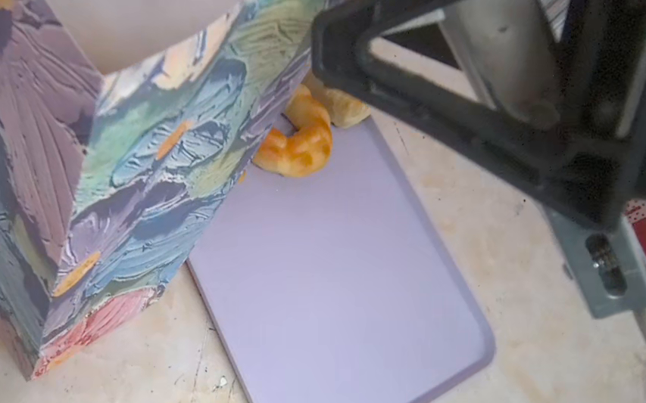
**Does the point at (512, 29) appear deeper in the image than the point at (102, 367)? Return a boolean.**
false

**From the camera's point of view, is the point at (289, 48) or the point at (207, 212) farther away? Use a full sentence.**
Of the pair the point at (207, 212) and the point at (289, 48), the one farther out is the point at (207, 212).

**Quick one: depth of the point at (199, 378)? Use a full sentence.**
The point at (199, 378) has a depth from the camera of 35.5 cm.

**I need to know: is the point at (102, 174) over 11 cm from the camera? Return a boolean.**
true

